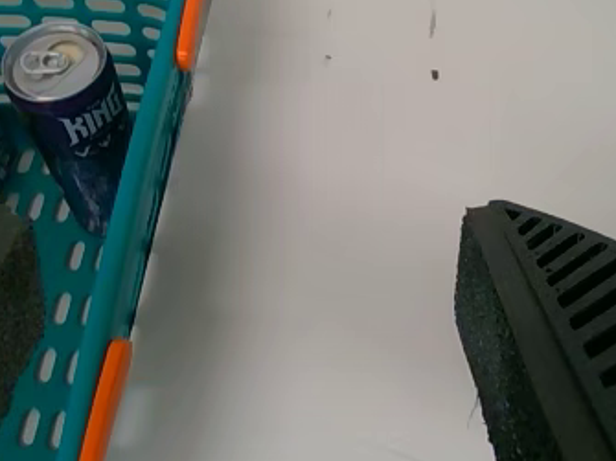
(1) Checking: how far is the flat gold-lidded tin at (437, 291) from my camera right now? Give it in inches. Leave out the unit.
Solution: not visible
(2) How far back from the lens is the point at (486, 195)? Give it in inches. Leave out the unit.
Solution: 13.7
(3) Does this frame include the basket?
Solution: yes
